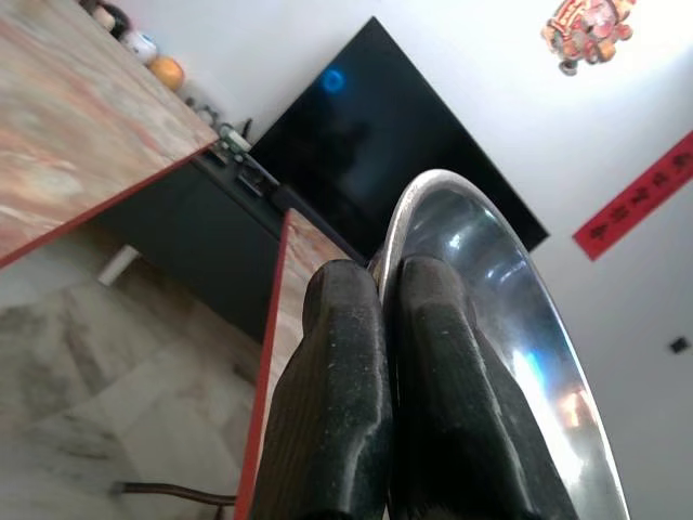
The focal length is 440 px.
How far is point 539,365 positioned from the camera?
0.220 metres

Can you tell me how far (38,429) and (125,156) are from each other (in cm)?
75.7

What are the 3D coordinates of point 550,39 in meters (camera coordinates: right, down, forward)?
(0.671, -0.742, 1.476)

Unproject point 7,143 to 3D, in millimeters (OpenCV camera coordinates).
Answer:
(-264, -89, 336)

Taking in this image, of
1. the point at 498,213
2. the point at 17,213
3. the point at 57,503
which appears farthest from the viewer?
the point at 57,503

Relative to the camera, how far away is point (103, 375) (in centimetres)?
118.0

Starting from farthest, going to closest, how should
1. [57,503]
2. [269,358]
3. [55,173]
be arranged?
[57,503] > [269,358] > [55,173]

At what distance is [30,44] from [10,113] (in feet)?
0.744

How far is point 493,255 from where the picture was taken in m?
0.207

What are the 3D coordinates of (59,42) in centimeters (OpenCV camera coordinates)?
(-41.1, -30.5, 61.6)

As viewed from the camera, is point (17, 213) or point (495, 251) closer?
point (495, 251)

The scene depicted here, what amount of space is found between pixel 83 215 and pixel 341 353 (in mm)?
360

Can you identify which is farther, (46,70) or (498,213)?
(46,70)

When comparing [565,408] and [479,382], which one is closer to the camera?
[479,382]

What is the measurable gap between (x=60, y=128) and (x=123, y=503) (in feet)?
2.864

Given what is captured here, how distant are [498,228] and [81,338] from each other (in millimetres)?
1315

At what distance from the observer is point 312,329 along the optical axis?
7.2 centimetres

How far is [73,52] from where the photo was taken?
2.073ft

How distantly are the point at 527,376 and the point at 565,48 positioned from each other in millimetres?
1622

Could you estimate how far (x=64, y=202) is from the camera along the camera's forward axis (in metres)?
0.338

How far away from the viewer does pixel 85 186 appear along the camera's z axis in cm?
38.0

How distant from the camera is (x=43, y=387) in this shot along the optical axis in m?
1.009

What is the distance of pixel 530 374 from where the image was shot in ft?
0.713
